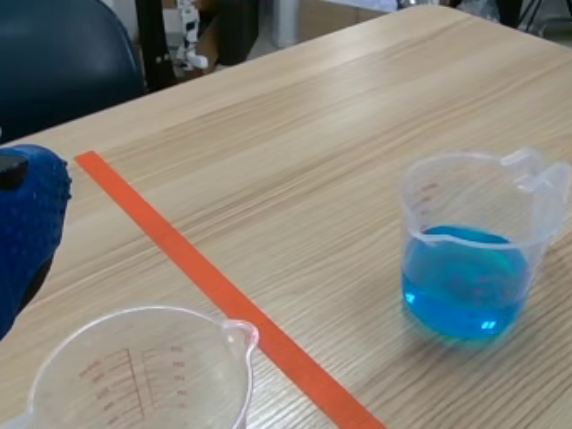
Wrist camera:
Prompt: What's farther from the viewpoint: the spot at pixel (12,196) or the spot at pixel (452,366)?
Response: spot at pixel (452,366)

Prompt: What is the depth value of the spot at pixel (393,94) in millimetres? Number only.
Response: 669

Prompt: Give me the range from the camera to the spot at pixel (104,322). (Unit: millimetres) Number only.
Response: 305

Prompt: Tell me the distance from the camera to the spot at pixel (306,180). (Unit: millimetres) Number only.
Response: 547

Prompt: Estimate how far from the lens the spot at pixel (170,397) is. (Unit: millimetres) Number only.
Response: 338

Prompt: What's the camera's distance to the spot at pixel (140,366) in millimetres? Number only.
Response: 323

